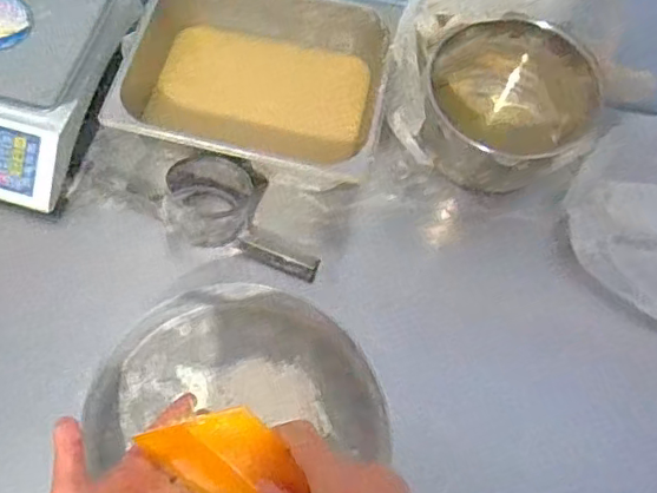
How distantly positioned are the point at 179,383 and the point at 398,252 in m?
0.331

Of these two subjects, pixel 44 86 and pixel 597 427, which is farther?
pixel 597 427

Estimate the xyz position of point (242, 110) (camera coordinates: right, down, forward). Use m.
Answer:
(-0.115, -0.182, 0.863)

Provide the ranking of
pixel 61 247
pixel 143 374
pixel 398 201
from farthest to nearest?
pixel 398 201
pixel 61 247
pixel 143 374

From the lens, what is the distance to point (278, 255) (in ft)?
2.553

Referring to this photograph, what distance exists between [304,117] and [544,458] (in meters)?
0.503

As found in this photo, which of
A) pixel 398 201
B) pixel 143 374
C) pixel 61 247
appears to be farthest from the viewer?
pixel 398 201

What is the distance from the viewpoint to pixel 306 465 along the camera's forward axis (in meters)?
0.460

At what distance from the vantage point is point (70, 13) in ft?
2.552

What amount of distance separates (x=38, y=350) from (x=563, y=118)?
72.1cm

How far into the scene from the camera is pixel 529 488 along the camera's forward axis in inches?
32.93

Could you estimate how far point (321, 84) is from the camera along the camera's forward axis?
855mm

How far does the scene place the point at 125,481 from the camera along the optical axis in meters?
0.481

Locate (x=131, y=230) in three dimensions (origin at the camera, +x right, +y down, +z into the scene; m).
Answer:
(-0.251, -0.020, 0.814)

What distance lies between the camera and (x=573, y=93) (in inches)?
34.16

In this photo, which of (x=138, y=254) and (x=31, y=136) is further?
(x=138, y=254)

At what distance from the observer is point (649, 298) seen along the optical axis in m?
0.808

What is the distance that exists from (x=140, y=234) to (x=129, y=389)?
0.681 feet

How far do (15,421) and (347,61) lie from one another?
0.593 m

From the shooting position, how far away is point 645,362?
2.666 feet

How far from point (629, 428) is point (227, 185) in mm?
532

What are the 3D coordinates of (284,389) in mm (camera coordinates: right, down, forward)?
(-49, 152, 714)

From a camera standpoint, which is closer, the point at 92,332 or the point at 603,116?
the point at 92,332
